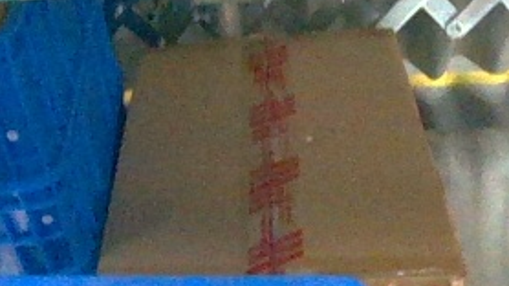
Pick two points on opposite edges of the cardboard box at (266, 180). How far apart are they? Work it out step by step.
Real size ≈ 38.8 cm
Opposite edges: (122, 153), (448, 214)
Size in the image = sqrt((448 - 122)^2 + (214 - 153)^2) = 332 px
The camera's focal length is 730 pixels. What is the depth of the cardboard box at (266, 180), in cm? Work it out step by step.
Distance from the camera = focal length * real size / size in the image = 730 * 38.8 / 332 = 85.3 cm
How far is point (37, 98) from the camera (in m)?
0.671
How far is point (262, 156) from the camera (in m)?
0.886
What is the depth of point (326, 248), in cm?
76.4
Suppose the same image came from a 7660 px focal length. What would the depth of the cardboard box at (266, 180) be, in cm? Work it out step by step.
Distance from the camera = focal length * real size / size in the image = 7660 * 38.8 / 332 = 895.2 cm
